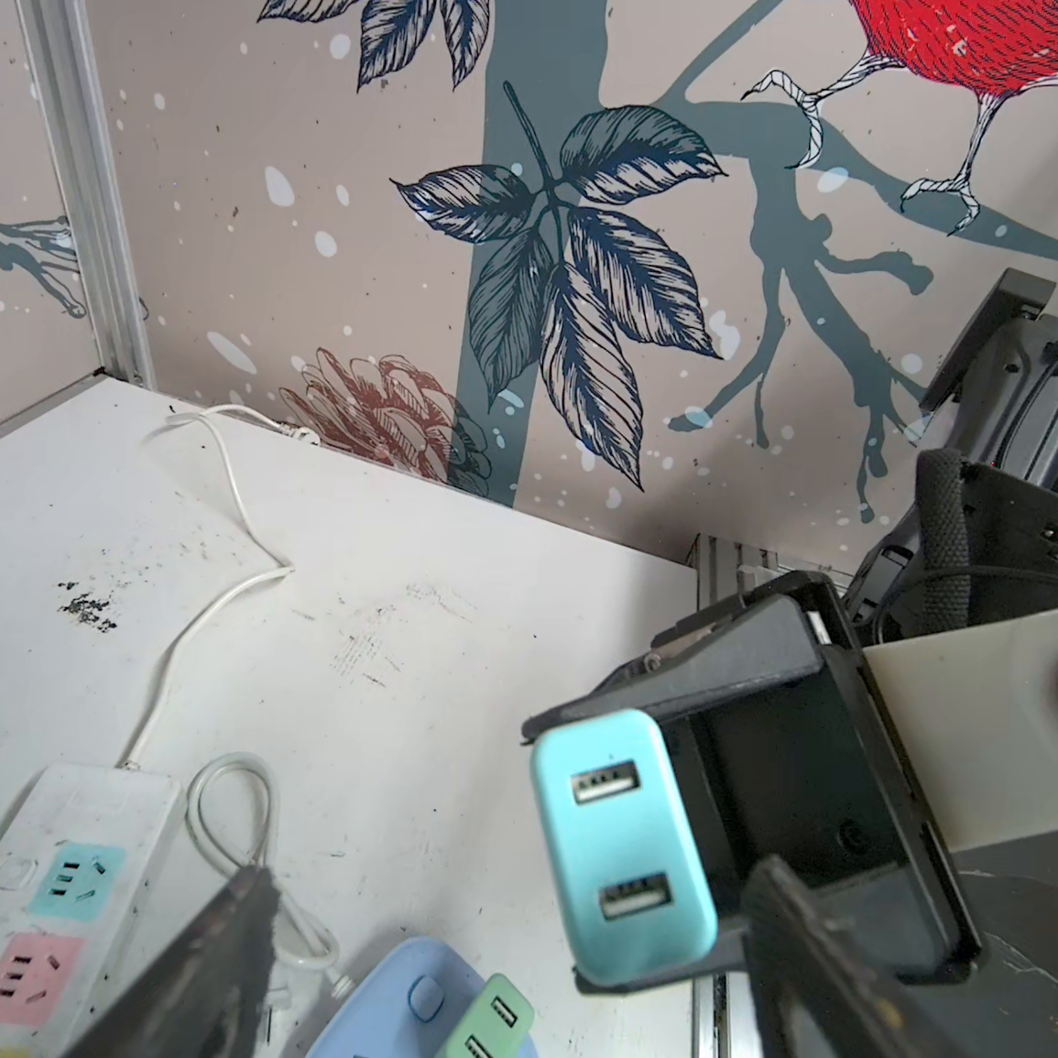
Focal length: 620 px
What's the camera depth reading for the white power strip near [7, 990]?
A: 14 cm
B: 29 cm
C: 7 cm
B
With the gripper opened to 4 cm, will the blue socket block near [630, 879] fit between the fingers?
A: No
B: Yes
B
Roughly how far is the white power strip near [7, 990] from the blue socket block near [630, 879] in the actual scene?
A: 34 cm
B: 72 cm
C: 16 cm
A
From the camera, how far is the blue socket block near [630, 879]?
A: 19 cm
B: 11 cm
B
